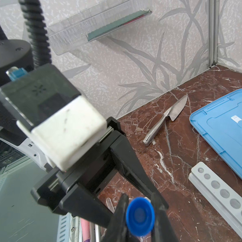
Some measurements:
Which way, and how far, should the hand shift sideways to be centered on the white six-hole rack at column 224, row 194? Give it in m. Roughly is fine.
0.18 m right
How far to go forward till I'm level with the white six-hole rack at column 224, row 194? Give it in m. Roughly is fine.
0.13 m
